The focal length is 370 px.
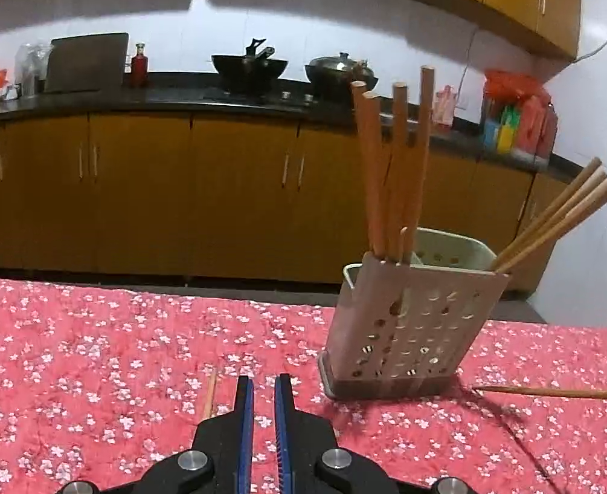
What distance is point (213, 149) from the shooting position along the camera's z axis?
4.193 ft

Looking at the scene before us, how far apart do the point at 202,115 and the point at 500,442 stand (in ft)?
4.111

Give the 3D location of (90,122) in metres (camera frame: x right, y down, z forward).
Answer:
(-0.739, -0.471, 1.127)

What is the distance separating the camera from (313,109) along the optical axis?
1343mm

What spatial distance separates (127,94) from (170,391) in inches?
56.94

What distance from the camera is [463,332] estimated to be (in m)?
0.301

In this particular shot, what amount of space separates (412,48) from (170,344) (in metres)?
1.994

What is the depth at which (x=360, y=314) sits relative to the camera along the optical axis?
0.888 ft

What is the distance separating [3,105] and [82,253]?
2.660 ft

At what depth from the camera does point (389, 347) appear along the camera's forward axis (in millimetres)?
292

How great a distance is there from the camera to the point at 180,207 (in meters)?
1.350

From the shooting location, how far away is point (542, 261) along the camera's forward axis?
1.836 meters

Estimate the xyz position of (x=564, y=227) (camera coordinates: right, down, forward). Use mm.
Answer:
(196, -21, 230)

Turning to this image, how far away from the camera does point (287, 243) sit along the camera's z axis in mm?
1513

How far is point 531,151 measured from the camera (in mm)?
1728

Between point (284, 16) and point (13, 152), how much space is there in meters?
1.367

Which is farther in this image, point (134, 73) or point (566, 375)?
point (134, 73)

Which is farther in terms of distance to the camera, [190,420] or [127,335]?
[127,335]

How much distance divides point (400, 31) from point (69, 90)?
170.0cm

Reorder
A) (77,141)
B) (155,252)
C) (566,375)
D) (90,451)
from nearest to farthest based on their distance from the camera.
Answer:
(90,451)
(566,375)
(77,141)
(155,252)

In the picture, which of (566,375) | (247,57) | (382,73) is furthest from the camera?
(382,73)

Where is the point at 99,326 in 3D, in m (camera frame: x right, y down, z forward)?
(-0.206, 0.077, 0.330)

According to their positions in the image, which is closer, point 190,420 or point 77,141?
point 190,420
